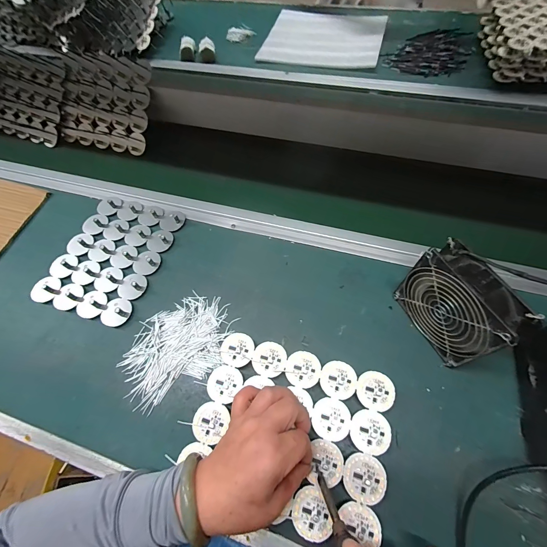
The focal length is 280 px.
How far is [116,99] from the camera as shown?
1.936 ft

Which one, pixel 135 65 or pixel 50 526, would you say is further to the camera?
pixel 135 65

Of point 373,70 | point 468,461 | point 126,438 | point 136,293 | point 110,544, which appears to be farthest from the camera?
point 373,70

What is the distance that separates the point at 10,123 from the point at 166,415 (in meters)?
0.774

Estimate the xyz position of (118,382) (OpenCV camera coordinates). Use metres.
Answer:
(-0.211, 0.149, 0.381)

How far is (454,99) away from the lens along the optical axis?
0.641 meters

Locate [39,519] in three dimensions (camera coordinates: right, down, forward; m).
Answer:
(-0.219, 0.231, 0.262)

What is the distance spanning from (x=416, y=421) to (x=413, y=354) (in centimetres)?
7.9

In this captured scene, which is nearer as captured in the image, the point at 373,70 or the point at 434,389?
the point at 434,389

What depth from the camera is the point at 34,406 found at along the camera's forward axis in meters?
0.376

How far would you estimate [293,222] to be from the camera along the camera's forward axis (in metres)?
0.477

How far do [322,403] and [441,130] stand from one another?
19.62 inches

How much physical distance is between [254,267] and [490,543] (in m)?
0.414

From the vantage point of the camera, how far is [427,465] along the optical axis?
31.7 cm

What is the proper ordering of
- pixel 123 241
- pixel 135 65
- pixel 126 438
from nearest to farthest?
pixel 126 438
pixel 123 241
pixel 135 65

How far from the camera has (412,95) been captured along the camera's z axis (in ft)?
2.146

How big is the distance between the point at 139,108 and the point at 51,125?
0.761 ft

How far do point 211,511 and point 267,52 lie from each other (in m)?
0.951

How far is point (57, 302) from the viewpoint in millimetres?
441

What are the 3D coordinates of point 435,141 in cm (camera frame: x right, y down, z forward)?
(29.4, -23.9, 50.6)

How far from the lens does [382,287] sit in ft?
1.360

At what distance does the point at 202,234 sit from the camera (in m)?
0.488

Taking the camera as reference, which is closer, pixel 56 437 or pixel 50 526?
pixel 50 526
